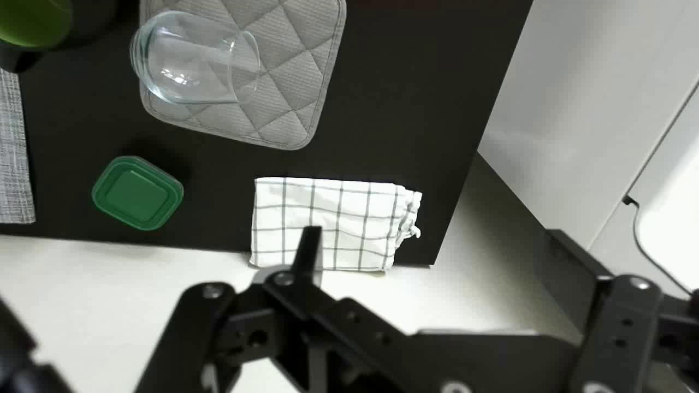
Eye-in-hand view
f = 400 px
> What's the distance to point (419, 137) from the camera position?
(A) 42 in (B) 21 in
B
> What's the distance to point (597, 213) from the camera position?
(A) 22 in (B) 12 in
A
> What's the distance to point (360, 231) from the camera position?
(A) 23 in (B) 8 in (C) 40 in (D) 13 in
A
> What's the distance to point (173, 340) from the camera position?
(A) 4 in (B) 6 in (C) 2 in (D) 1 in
A
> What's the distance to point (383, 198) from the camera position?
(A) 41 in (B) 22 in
B
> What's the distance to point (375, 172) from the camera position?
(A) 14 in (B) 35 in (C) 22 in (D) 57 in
C
